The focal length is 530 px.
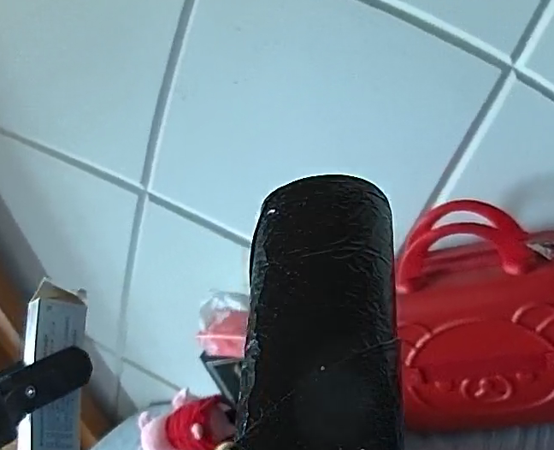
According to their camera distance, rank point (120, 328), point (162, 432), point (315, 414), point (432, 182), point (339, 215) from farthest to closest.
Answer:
point (120, 328), point (162, 432), point (432, 182), point (339, 215), point (315, 414)

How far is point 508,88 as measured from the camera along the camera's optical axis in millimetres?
605

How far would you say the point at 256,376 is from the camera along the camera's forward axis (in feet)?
0.339

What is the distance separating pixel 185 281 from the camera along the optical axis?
3.045 ft

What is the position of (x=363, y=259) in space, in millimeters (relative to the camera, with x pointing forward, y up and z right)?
(113, -7, 18)

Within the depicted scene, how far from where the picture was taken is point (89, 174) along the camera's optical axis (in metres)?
0.905

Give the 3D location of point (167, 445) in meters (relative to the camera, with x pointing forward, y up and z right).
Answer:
(0.848, -0.368, -0.194)

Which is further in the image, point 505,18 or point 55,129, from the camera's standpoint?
point 55,129

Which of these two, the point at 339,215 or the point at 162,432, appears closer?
the point at 339,215

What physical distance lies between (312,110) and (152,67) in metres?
0.252

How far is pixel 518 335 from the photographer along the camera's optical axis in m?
0.552

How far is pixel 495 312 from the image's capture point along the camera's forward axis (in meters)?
0.555

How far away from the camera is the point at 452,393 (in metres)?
0.621

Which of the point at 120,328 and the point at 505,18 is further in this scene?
the point at 120,328

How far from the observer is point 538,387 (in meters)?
0.565

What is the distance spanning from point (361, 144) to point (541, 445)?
46.1cm

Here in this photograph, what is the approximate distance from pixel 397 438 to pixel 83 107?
86.5 centimetres

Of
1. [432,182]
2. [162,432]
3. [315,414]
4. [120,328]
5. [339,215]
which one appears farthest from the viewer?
[120,328]

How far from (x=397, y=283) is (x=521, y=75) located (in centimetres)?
30.3

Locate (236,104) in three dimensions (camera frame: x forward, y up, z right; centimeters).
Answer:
(75.3, 17.4, -5.8)

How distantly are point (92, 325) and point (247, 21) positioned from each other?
707 millimetres

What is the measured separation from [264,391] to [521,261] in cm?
52.6

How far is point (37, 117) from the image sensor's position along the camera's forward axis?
891mm
